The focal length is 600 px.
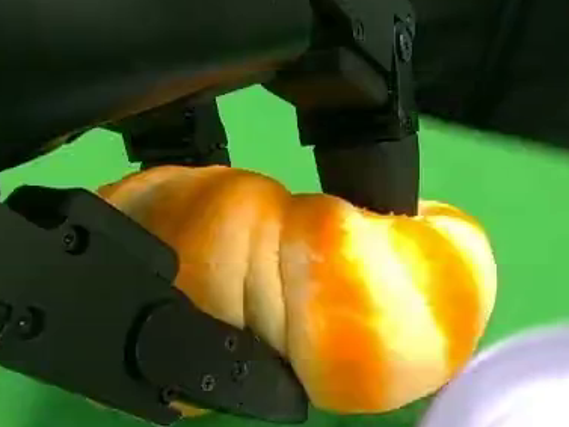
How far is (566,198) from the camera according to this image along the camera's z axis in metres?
0.375

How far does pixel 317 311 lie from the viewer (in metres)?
0.118

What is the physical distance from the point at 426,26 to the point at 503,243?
0.560m

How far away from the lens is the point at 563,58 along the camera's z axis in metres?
0.731

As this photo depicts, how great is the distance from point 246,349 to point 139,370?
0.083ft

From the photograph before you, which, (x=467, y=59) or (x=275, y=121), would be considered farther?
(x=467, y=59)

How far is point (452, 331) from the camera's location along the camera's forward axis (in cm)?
13.4

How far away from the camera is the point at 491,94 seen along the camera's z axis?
791 millimetres

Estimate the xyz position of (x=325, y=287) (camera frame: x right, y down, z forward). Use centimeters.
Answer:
(0.8, 1.5, 11.8)

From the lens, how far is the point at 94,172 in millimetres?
319

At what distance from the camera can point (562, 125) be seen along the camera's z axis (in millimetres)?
763

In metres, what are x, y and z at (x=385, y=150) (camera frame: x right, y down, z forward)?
(0.023, -0.015, 0.137)

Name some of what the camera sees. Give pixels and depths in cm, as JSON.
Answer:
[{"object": "roll", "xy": [331, 291], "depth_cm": 11.8}]

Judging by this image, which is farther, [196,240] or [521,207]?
[521,207]

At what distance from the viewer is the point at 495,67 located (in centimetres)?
77.5

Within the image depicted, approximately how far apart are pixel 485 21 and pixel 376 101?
71.8 cm

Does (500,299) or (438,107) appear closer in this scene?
(500,299)
